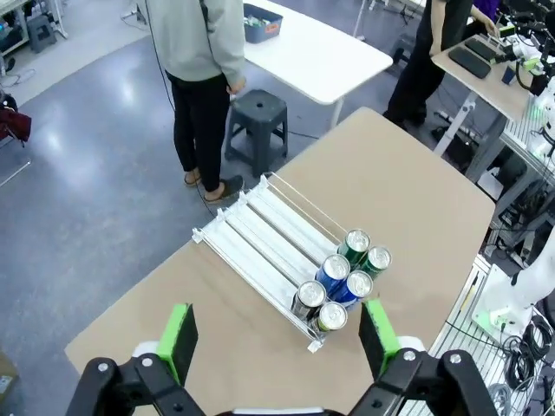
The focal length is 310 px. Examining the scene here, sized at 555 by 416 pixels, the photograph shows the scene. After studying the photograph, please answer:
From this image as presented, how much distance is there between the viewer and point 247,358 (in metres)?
0.592

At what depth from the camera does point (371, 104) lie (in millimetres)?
2516

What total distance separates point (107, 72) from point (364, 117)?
8.500 ft

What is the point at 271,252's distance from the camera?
2.352 ft

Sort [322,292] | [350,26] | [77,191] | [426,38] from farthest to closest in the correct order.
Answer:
[350,26], [77,191], [426,38], [322,292]

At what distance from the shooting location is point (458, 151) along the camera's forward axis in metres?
2.283

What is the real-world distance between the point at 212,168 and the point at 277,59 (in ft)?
2.101

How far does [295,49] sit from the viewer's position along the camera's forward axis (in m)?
1.231

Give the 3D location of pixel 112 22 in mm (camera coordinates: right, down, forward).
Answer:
(-2112, -2368, 3038)

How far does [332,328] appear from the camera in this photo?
523 millimetres

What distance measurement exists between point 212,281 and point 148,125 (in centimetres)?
182.8

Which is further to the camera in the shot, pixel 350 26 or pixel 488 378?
pixel 350 26

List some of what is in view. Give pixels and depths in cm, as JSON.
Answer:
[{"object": "cans", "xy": [342, 275], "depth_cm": 56.2}, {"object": "dispenser", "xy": [259, 226], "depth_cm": 75.0}]

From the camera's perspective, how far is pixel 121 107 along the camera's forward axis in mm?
2187

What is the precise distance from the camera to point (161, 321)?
0.608 m

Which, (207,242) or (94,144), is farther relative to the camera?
(94,144)

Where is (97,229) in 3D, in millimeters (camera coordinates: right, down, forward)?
(-1076, 114, 1631)

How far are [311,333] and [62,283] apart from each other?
1.523 meters
